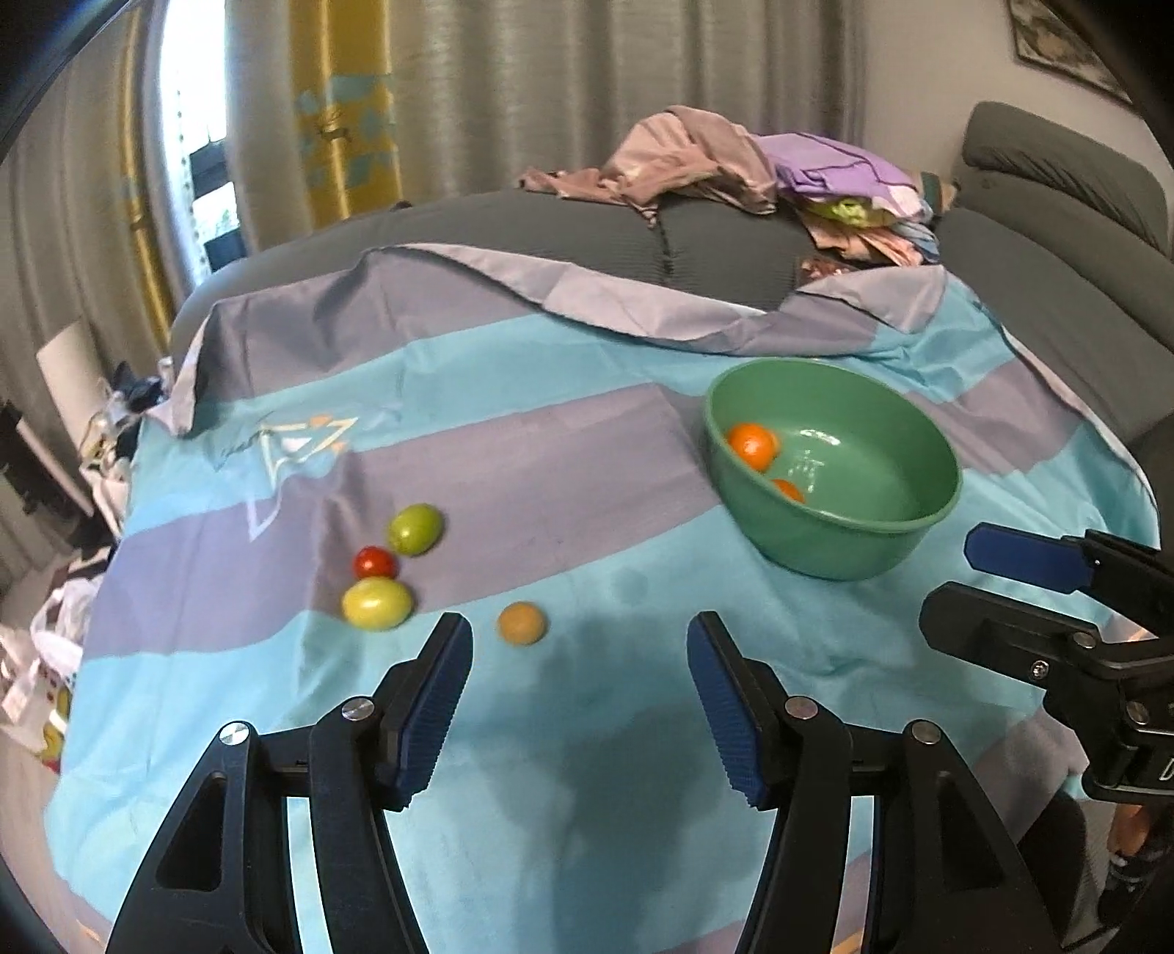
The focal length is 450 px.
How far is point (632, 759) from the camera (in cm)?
19.5
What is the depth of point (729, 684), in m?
0.09
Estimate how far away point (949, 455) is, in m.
0.26
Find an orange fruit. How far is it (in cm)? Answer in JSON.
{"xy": [752, 442], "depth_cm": 33.1}
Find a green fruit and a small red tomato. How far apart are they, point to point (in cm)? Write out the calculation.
Green fruit: pixel (417, 525), depth ≈ 30.0 cm
Small red tomato: pixel (373, 561), depth ≈ 28.1 cm
Gap in the image plane ≈ 3.6 cm
Depth gap = 30.0 - 28.1 = 1.9 cm
Straight-line distance = sqrt(gap in the image plane^2 + depth gap^2) = sqrt(3.6^2 + 1.9^2) = 4.1 cm
